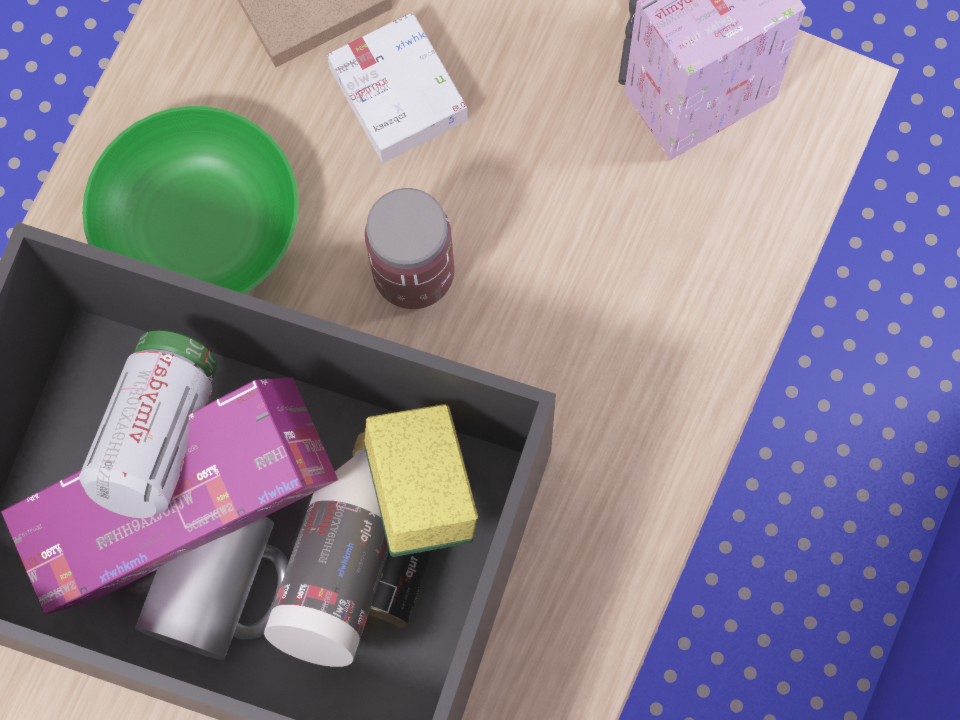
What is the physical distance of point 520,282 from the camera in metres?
1.506

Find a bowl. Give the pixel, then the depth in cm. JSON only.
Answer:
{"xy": [194, 196], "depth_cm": 152.4}

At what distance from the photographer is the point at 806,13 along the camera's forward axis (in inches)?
88.19

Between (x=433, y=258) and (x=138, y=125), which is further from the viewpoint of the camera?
(x=138, y=125)

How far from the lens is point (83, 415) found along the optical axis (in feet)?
4.858

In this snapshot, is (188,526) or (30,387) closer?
(188,526)

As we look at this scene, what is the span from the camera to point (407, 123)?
1.510 m

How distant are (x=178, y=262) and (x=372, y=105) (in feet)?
0.617

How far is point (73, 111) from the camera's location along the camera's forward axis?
222.3cm

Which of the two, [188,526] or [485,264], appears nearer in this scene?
[188,526]

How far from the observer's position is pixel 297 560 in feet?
4.391

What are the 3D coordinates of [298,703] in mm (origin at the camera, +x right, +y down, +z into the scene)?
(-129, 244, 1423)

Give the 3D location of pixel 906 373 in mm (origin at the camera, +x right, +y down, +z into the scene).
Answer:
(453, 14, 2129)

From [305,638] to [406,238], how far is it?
0.287 meters

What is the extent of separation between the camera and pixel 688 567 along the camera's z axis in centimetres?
207.8

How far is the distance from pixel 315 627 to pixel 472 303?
30.9cm

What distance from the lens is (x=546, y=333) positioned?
1.495 metres

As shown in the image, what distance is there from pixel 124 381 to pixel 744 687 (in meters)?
0.937
